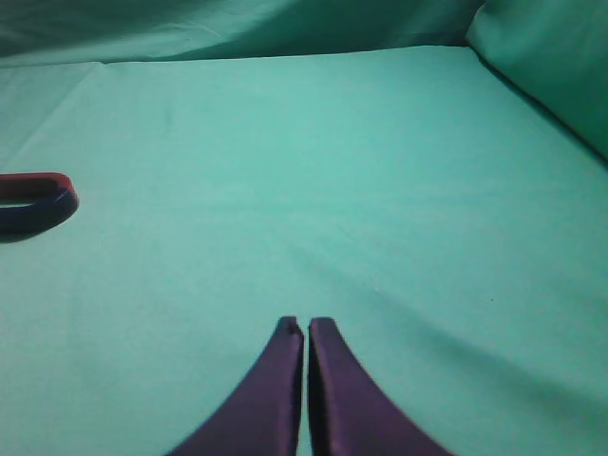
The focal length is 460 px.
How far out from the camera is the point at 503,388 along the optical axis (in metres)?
0.25

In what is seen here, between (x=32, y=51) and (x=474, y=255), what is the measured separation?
70.6cm

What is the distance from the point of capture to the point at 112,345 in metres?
0.28

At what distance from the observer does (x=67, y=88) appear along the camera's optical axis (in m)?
0.61

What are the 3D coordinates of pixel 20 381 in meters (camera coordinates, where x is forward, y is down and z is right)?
(0.263, 0.096, -0.160)

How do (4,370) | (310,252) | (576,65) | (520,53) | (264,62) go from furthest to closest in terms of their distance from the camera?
(264,62)
(520,53)
(576,65)
(310,252)
(4,370)

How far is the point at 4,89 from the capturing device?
0.63 metres

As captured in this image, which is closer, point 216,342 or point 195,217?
point 216,342

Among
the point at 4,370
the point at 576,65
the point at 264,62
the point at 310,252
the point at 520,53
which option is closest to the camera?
the point at 4,370

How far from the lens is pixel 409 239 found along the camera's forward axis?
34.7 cm

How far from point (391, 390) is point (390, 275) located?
8.5 centimetres

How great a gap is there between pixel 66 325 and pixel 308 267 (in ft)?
0.52

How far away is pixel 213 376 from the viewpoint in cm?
26.1

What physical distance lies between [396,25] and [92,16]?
439mm

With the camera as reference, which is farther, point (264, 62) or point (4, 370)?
point (264, 62)

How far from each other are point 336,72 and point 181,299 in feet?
1.32

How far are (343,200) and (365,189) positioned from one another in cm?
2.5

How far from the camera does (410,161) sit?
43.3cm

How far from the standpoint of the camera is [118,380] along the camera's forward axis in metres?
0.26

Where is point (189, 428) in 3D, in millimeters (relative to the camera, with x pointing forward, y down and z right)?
(238, 110, -59)

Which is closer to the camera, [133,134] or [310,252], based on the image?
[310,252]

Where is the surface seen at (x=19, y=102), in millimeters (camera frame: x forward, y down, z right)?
(589, -136, -359)

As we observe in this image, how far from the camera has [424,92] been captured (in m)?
0.55
